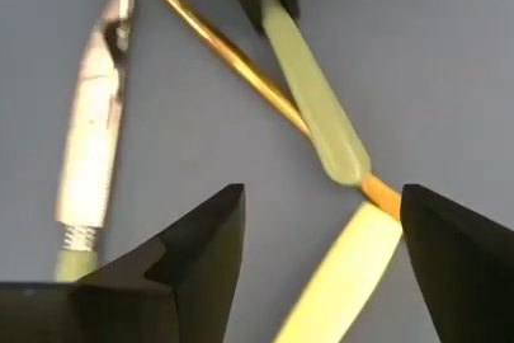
Q1. how much up/down does the arm need to go, in the end effector's frame, to face the pale yellow handle @ (352, 268) straight on
Answer in a sentence.
A1. In the tool frame, the up-or-down offset from the tool line to the pale yellow handle @ (352, 268) is 42 mm down.

Q2. What's the lateral misalignment of the pale yellow handle @ (352, 268) relative to the jaws? Answer in a sentence.
A2. For the fingers to line up with the pale yellow handle @ (352, 268), the hand should shift 14 mm to the right.

